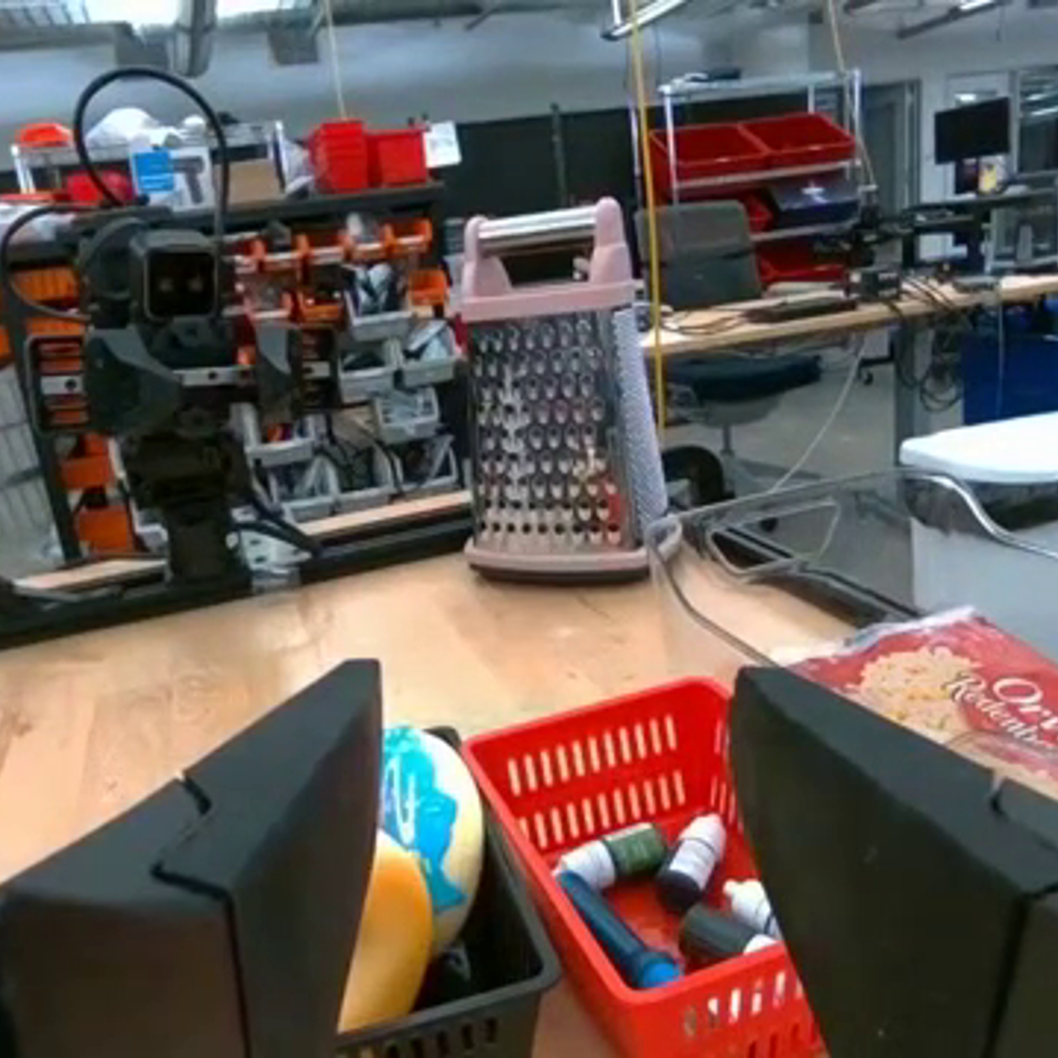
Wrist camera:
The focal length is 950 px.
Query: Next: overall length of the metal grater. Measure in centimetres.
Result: 25.0
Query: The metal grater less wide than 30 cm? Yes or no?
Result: Yes
